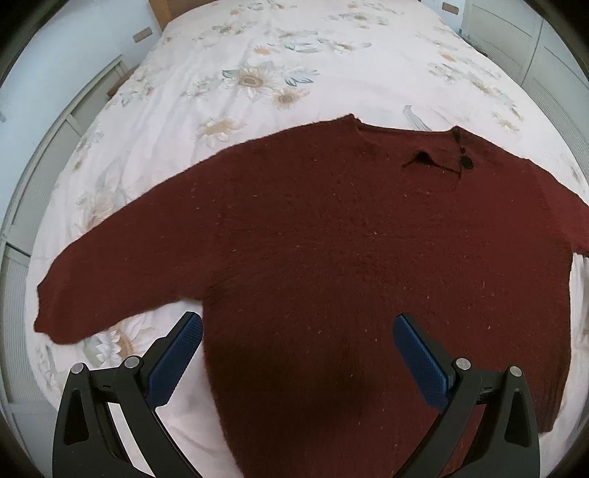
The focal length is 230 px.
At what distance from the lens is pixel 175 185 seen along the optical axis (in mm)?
243

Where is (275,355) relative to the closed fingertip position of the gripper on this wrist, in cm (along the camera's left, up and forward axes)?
(1.7, -5.4, 4.1)

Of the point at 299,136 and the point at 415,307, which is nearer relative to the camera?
the point at 415,307

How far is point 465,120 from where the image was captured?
0.259m

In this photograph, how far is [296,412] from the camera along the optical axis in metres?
0.152

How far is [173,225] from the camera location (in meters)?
0.222

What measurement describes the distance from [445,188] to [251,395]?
28.6 centimetres

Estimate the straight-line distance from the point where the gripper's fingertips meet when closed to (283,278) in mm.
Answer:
66

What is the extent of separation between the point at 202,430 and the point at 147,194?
0.280 meters

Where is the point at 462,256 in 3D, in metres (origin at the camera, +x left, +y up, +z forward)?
(-0.166, -0.009, 0.185)

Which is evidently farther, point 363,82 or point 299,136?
point 363,82

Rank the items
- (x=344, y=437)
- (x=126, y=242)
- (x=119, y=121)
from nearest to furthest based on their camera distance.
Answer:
1. (x=344, y=437)
2. (x=126, y=242)
3. (x=119, y=121)

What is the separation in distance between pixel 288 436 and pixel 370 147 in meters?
0.307

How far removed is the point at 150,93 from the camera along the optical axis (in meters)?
0.401

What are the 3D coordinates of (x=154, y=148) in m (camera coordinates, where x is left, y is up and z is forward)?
(0.231, 0.159, 0.292)

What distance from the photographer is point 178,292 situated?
0.194 metres

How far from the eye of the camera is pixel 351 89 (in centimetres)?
29.8

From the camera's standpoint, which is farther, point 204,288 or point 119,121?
point 119,121

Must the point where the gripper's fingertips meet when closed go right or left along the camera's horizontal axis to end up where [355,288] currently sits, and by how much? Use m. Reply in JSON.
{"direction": "right", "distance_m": 0.049}

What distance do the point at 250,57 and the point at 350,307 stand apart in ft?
1.838

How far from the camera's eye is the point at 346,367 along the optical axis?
6.42 inches

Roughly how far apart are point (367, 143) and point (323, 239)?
134mm

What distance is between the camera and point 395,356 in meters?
0.161

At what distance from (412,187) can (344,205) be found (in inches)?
3.19

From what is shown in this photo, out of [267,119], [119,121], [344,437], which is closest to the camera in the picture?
[344,437]

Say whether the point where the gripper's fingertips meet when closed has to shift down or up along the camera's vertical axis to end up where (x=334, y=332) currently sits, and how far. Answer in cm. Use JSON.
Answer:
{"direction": "down", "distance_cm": 3.5}

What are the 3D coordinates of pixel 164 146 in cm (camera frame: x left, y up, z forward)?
(20.9, 15.8, 29.0)
